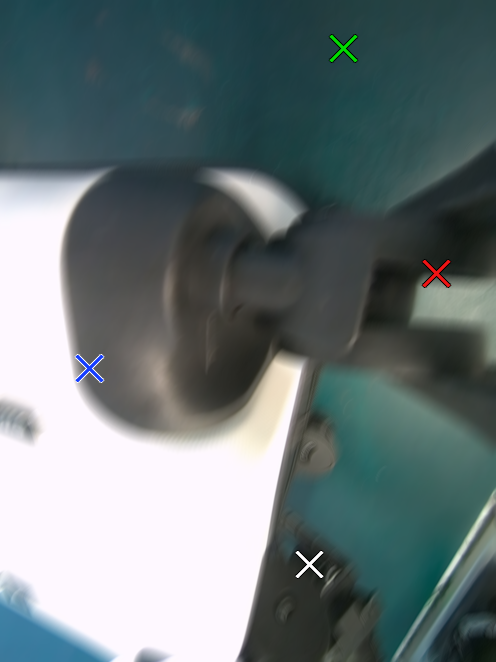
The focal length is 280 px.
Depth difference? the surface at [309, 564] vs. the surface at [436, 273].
The depth gap between the surface at [436, 273] and the farther surface at [309, 564] is 212 mm.
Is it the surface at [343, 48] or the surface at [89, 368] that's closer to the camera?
Of the surface at [343, 48] and the surface at [89, 368], nearest the camera position is the surface at [89, 368].
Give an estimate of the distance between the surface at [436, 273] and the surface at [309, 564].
The surface at [436, 273] and the surface at [309, 564] sit about 312 mm from each other.
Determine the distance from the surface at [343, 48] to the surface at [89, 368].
In the real scene, the surface at [343, 48] and the surface at [89, 368] are separated by 282 mm, point to point.
